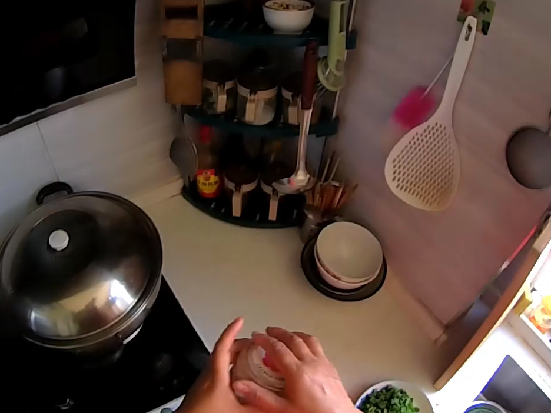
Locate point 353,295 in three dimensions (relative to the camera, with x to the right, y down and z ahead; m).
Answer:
(0.180, 0.206, 0.806)

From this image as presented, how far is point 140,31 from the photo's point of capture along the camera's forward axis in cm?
55.6

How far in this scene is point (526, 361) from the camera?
0.743m

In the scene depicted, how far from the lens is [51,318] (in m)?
0.558

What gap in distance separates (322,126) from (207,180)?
1.130 feet

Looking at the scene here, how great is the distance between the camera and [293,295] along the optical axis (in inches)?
32.87

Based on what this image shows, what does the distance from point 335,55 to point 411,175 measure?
0.860 ft

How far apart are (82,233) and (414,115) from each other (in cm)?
62.8

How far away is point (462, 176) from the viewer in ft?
1.868

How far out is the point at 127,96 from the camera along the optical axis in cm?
67.9

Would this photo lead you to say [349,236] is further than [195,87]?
Yes

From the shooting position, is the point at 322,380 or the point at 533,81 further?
the point at 533,81

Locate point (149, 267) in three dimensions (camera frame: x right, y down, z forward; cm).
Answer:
(-22.2, 11.1, 61.0)

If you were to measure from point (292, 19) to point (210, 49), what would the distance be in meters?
0.210

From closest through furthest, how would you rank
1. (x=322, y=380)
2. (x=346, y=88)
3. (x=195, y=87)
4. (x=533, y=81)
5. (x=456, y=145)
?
(x=322, y=380), (x=533, y=81), (x=456, y=145), (x=195, y=87), (x=346, y=88)

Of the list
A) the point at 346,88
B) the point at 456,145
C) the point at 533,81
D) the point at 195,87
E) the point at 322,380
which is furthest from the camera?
the point at 346,88

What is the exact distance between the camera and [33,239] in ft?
1.861

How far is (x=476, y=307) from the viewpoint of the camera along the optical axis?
2.638 ft

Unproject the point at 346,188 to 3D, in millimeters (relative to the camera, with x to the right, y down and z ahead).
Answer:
(164, -40, 823)

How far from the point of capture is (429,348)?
2.524 ft

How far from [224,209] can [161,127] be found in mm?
307

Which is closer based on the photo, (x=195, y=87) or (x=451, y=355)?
(x=195, y=87)

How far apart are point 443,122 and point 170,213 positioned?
719 millimetres
